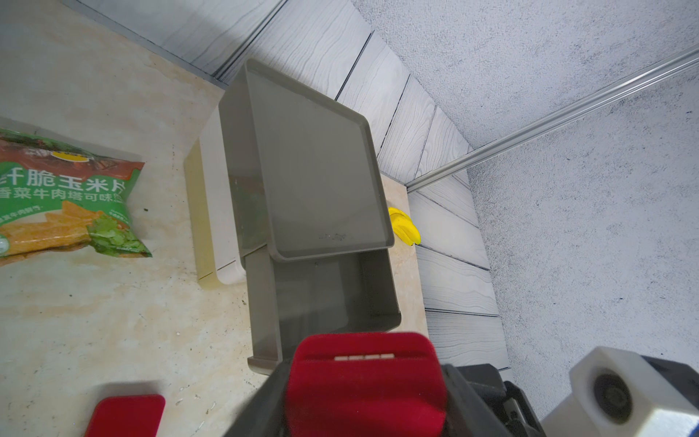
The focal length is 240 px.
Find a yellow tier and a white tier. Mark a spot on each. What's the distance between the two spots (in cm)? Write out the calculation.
Yellow tier: at (193, 197), depth ~ 35.1 cm
White tier: at (216, 189), depth ~ 29.8 cm
Offset in the image plane ~ 6.4 cm
Depth offset = 35.1 - 29.8 = 5.3 cm
Straight-line distance = sqrt(offset in the image plane**2 + depth offset**2) = sqrt(6.4**2 + 5.3**2) = 8.3 cm
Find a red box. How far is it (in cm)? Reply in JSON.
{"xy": [363, 386], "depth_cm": 7.1}
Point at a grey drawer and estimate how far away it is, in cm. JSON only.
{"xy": [321, 295], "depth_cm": 32.4}
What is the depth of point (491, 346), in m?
0.727
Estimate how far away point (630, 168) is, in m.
0.568
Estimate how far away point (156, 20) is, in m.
0.363
